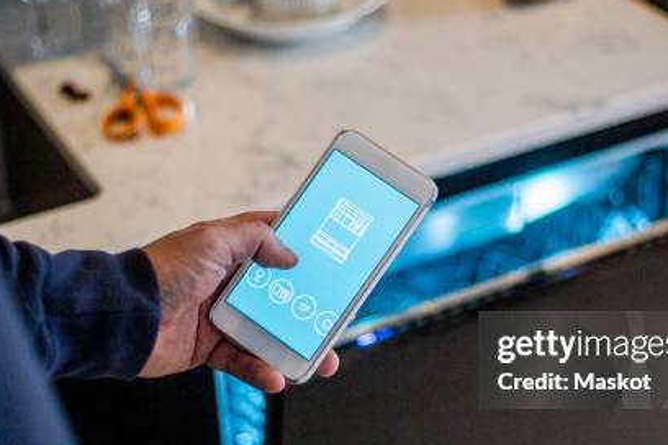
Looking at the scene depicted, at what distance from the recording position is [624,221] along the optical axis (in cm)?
138

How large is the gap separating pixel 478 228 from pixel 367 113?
0.18 m

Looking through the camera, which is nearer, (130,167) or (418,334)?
(418,334)

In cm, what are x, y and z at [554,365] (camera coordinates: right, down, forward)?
(18, 12, 102)

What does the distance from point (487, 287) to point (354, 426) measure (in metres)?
0.15

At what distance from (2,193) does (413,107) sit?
46 centimetres

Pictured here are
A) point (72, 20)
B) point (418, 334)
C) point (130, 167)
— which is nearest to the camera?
point (418, 334)

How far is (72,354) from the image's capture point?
2.87 feet

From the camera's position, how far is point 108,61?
1371 millimetres

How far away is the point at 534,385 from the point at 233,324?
248mm

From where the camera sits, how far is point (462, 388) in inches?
38.1

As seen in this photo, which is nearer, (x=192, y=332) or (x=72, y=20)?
(x=192, y=332)

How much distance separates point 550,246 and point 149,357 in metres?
0.59

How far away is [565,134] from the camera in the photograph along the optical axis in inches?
47.7

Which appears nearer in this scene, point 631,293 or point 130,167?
point 631,293

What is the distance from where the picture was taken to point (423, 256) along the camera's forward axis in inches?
51.4

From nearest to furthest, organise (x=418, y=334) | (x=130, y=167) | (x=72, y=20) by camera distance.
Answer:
1. (x=418, y=334)
2. (x=130, y=167)
3. (x=72, y=20)

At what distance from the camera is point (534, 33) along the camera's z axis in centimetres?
136

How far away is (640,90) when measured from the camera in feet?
4.02

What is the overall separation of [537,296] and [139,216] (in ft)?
1.20

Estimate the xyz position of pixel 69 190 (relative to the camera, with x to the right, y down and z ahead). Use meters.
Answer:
(-0.25, -0.03, 1.20)

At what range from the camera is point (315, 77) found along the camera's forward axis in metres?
1.31

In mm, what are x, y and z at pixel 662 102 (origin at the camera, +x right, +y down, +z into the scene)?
(324, -119, 1236)
